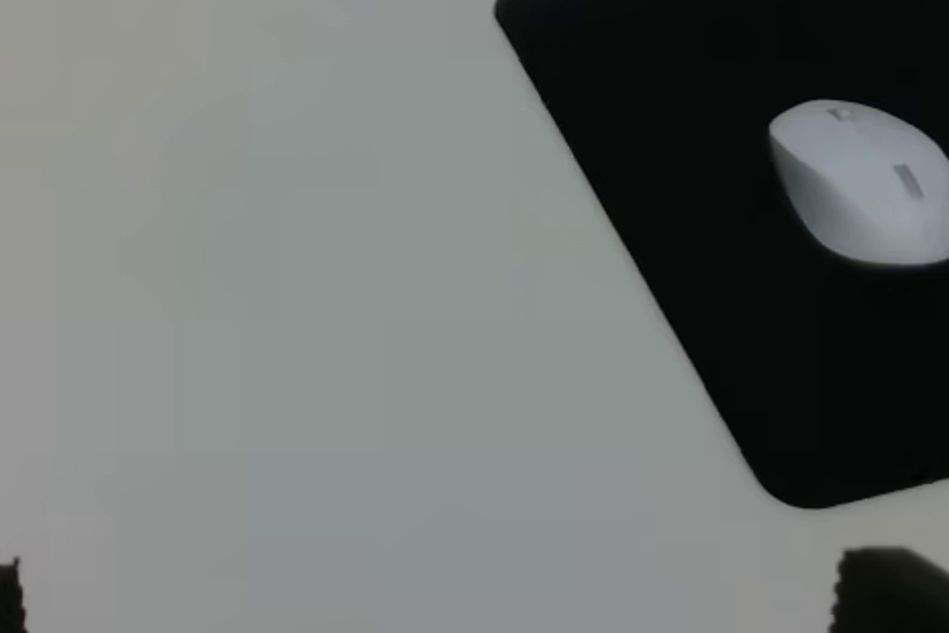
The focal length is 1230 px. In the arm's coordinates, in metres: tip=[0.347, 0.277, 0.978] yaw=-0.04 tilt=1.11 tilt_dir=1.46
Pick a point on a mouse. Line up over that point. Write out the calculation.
Mouse: pixel (868, 180)
Going straight down, the gripper lands: below the picture
Error right in the picture ≈ 0.220 m
Error up in the picture ≈ 0.299 m
Picture right, in the arm's axes = (cos(yaw), sin(yaw)) = (cos(-0.04), sin(-0.04)) = (0.999, -0.040)
Picture up, in the arm's axes = (-sin(yaw), cos(yaw)) = (0.040, 0.999)
Move = error right × picture right + error up × picture up = 0.220 × (0.999, -0.040) + 0.299 × (0.040, 0.999) = (0.232, 0.290) m
Target = tip + move = (0.347, 0.277) + (0.232, 0.290) = (0.579, 0.567) m
Distance to move = √(0.232² + 0.290²) = 0.371 m
Already lined up (within 0.02 m)? 0.371 ≥ 0.02, so no
